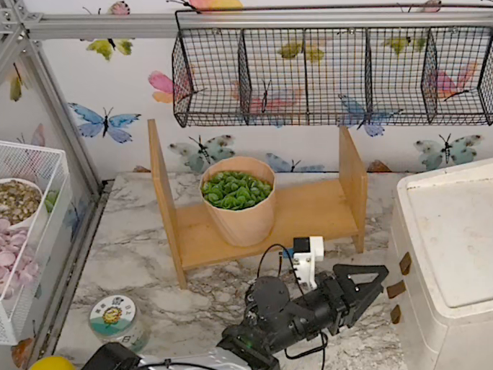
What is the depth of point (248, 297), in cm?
67.9
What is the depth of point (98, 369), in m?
0.506
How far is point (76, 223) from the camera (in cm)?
121.4
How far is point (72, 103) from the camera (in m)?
1.104
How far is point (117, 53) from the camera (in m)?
1.020
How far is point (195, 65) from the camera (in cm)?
98.7
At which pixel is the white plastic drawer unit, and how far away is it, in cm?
(482, 310), 73.1 cm
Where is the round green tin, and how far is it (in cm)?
(112, 316), 92.1 cm
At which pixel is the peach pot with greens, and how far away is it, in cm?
(238, 192), 93.8 cm
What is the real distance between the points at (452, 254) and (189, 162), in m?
0.698
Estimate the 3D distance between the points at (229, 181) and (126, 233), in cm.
33.2
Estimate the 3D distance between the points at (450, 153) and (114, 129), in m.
0.741
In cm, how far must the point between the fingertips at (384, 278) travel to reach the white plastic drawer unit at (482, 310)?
14.9
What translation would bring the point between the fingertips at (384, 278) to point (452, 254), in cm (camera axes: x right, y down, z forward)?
10.1, -3.5, 0.1
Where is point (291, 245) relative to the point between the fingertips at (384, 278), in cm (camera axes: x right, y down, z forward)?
-13.8, -4.9, 0.5
